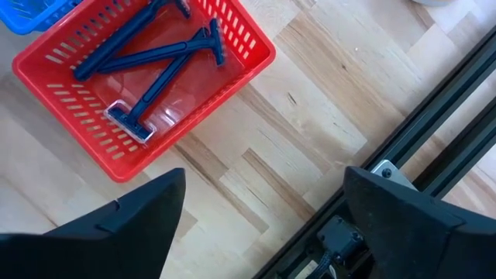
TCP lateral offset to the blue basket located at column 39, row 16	15.0 cm to the left
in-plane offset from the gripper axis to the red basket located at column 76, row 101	14.8 cm to the left, 1.3 cm up
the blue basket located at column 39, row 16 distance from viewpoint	16.7 cm
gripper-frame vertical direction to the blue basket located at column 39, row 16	up
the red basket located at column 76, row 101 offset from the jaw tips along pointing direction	10.3 cm
